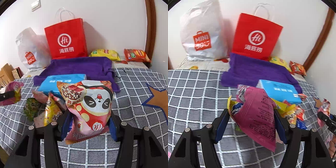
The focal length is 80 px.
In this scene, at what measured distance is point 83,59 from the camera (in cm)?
44.1

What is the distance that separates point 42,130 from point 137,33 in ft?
2.179

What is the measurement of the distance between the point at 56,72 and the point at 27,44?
29.3cm

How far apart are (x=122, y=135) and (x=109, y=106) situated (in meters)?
0.038

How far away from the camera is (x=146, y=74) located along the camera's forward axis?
0.987 ft

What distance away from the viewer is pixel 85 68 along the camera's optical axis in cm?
39.4

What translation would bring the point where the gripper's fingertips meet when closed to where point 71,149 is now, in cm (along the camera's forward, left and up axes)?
(0.8, 4.2, -10.4)

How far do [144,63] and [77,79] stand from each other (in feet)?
1.672

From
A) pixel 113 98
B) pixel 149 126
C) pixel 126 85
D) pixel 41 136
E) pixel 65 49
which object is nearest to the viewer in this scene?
pixel 41 136

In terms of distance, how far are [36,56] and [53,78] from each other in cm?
32.4

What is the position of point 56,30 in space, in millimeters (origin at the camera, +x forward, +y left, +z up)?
(361, 164, 309)

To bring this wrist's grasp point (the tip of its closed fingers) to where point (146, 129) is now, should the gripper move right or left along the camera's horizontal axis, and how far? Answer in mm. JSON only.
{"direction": "right", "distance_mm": 54}

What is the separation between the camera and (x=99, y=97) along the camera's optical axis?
88 mm

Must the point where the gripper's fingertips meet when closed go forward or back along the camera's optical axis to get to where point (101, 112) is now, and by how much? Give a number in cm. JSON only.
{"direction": "back", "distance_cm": 4.4}

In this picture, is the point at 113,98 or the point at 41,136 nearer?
the point at 41,136

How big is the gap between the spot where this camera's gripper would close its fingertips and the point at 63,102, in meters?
0.090

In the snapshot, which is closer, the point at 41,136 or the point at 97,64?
the point at 41,136

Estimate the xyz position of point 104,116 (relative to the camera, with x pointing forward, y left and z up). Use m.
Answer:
(0.082, -0.023, -0.036)

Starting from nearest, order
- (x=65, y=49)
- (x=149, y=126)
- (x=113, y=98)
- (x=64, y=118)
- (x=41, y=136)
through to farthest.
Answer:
(x=41, y=136), (x=64, y=118), (x=149, y=126), (x=113, y=98), (x=65, y=49)

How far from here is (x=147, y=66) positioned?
466 mm

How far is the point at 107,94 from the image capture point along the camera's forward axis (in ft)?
0.305

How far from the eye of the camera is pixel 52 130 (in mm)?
64

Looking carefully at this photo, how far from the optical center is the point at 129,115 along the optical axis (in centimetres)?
17.5

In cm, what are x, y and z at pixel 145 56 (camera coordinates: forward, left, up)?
(39.9, -41.0, 19.8)

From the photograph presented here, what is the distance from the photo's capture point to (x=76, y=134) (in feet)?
0.294

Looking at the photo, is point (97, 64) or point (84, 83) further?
point (97, 64)

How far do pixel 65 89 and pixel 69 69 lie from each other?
0.340m
